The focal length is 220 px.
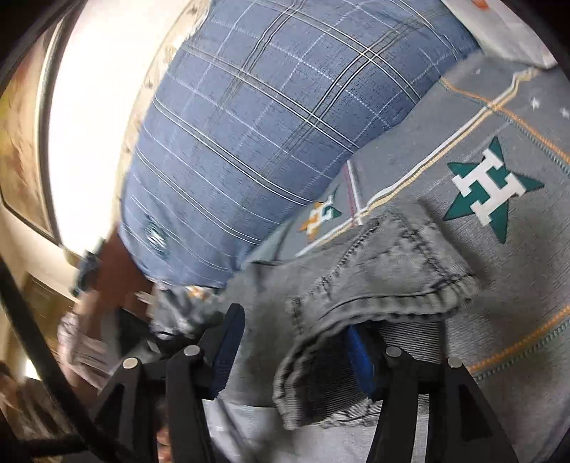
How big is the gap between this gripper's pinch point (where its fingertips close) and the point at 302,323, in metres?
0.126

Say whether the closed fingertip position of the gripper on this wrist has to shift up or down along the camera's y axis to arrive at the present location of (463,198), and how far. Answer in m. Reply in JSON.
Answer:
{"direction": "up", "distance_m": 0.084}

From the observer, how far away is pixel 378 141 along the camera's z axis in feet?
0.995

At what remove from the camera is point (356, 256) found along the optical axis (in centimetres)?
20.5

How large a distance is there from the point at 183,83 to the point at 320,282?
18.34 inches

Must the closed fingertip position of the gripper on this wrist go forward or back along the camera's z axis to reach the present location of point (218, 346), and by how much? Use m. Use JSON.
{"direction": "back", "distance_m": 0.048}

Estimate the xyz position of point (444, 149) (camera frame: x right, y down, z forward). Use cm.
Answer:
(17.7, -11.4, 18.1)

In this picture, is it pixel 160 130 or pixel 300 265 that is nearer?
pixel 300 265

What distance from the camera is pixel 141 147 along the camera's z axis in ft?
1.436

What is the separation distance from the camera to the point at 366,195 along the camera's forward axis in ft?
0.894

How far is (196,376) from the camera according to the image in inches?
2.57

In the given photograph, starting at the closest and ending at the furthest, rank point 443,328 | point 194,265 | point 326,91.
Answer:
point 443,328, point 326,91, point 194,265

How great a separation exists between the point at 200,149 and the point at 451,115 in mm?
455

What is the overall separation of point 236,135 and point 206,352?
398 mm

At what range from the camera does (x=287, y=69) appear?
0.273m

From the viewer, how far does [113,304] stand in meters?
0.670

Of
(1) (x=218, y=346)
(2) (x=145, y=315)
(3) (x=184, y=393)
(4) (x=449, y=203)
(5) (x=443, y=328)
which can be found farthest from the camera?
(2) (x=145, y=315)

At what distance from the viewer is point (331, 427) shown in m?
0.173

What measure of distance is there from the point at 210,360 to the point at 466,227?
0.673ft

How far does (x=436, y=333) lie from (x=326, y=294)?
0.401ft

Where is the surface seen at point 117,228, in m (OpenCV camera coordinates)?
(-0.824, -0.103, 0.813)

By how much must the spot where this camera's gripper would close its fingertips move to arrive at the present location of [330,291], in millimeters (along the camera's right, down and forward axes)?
(43, 7, 95)

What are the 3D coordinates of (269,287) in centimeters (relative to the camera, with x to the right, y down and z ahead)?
(-3.1, 6.2, 35.5)

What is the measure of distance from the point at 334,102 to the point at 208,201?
0.347m

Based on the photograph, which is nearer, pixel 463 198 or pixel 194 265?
pixel 463 198

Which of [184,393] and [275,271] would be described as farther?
[275,271]

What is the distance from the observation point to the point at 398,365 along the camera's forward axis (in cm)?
6.5
